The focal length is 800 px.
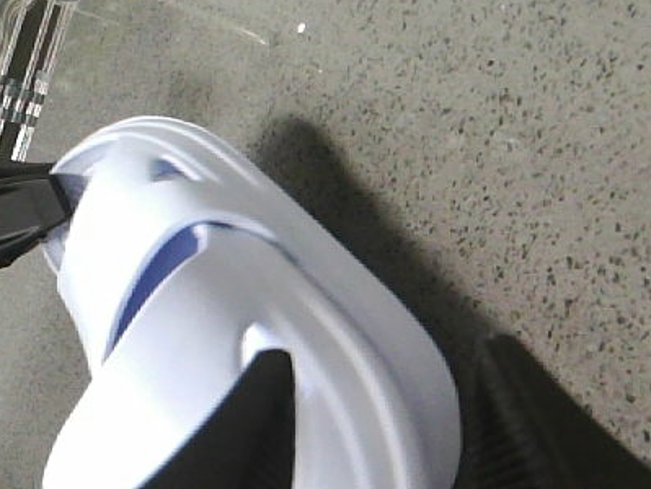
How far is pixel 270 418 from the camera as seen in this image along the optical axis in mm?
100

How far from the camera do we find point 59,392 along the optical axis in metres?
0.581

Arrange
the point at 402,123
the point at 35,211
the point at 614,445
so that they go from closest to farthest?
the point at 614,445 < the point at 402,123 < the point at 35,211

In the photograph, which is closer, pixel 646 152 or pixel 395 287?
pixel 646 152

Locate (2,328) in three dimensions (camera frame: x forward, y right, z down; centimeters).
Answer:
(74.8, -28.6, 7.3)

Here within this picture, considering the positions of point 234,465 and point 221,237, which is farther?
point 221,237

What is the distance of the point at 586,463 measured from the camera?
0.080 metres

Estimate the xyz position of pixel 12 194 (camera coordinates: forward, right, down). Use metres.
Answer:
(0.369, -0.139, -0.023)

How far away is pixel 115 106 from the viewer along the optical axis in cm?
64.6

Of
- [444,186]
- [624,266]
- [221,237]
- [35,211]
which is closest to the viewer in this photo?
[624,266]

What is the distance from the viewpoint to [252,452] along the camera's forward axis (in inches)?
3.60

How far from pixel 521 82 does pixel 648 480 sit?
0.211 meters

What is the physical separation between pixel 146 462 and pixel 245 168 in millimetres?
127

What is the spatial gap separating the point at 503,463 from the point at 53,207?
30.3cm

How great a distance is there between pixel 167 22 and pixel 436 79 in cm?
34.4

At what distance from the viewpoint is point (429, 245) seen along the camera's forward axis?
28.9cm

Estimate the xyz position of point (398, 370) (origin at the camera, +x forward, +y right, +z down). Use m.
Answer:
(0.240, 0.022, 0.037)

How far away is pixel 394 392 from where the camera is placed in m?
0.220

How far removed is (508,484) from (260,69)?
14.44 inches

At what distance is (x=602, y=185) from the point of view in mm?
231

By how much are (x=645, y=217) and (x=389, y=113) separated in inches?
5.42

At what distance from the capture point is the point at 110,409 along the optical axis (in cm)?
24.7

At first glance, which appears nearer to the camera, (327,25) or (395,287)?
(395,287)
